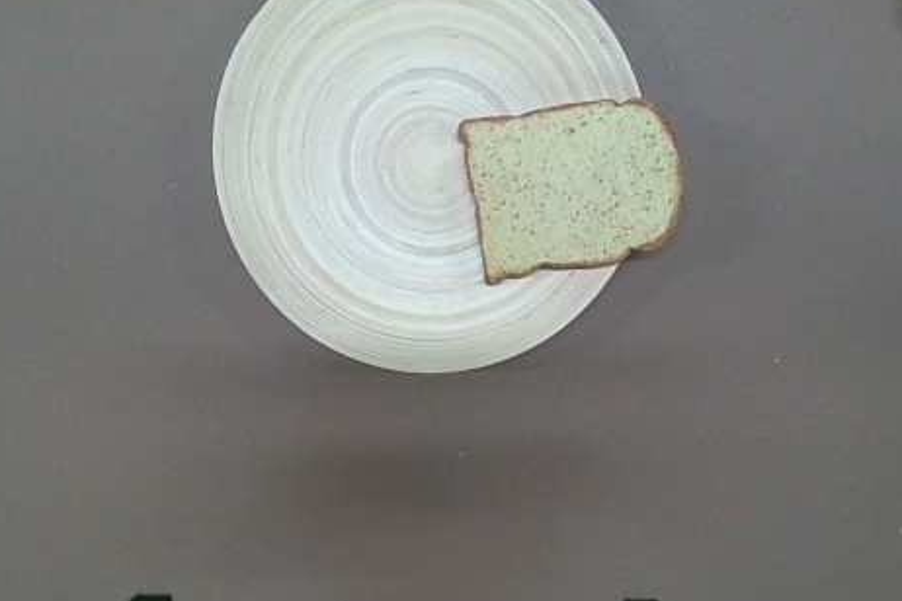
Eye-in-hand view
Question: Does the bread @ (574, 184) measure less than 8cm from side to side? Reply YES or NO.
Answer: NO.

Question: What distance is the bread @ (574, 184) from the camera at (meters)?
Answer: 0.509m.

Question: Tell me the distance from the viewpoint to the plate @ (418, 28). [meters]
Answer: 0.517m.

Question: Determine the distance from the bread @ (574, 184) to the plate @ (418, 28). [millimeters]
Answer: 152mm.

